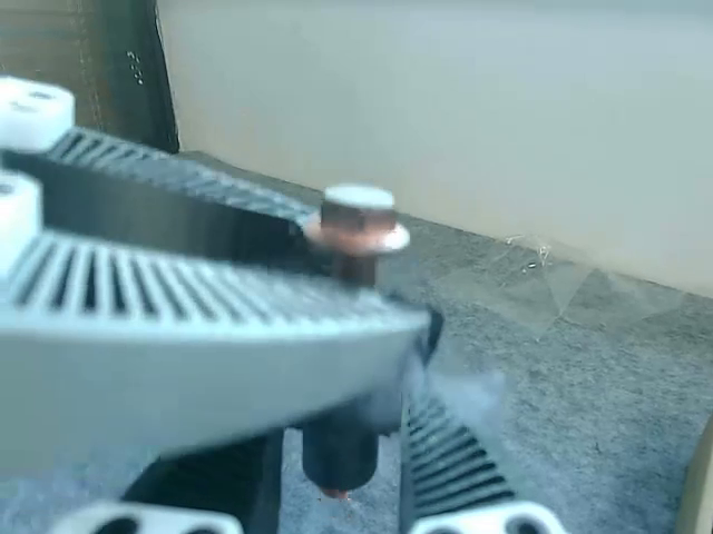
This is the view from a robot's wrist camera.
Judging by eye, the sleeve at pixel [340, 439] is 11.6 cm from the camera.
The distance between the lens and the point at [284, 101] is 61.0 cm.
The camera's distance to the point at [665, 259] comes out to 42.8 cm.
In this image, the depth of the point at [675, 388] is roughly 31.6 cm.
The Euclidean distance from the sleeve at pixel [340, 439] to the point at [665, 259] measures 40.7 cm.
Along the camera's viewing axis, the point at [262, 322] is 7.2 cm out.
